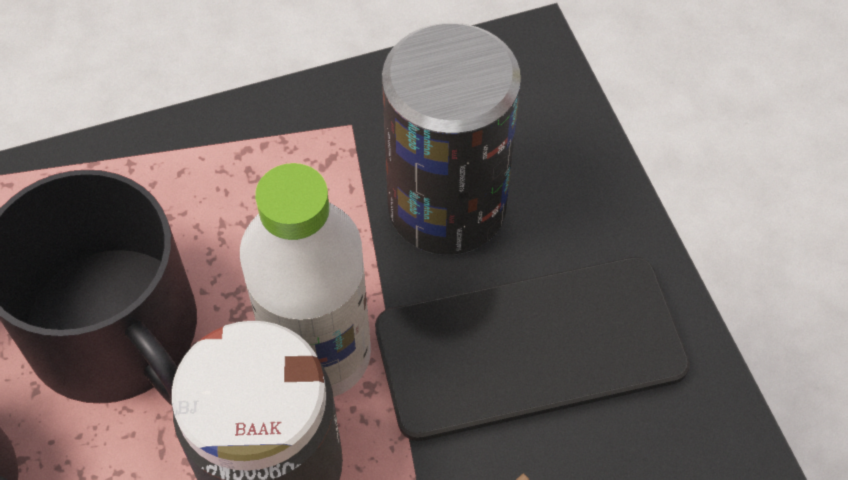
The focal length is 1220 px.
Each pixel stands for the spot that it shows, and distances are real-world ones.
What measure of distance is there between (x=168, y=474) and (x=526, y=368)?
0.613 ft

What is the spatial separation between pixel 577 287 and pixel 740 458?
0.393ft

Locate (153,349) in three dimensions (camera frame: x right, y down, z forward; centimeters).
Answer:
(-12.4, 5.0, 56.0)

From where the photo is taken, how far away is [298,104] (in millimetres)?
718

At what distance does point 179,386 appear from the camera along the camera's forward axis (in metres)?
0.520

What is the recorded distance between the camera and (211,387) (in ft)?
1.705

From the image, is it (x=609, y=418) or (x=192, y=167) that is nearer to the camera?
(x=609, y=418)

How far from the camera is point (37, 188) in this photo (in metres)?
0.596

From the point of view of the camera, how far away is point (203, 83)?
1.500 m

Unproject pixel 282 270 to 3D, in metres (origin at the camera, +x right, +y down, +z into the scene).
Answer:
(-0.061, 0.013, 0.522)

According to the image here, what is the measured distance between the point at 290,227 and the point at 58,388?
0.191 m

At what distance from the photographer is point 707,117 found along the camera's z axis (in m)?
1.475

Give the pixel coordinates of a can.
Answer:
(449, 135)

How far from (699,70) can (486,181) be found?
972 millimetres

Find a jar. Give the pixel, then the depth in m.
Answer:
(256, 407), 0.515 m

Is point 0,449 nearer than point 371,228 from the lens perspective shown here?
Yes

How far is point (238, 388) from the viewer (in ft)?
1.704

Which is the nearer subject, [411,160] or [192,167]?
[411,160]

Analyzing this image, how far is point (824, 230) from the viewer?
4.572 ft
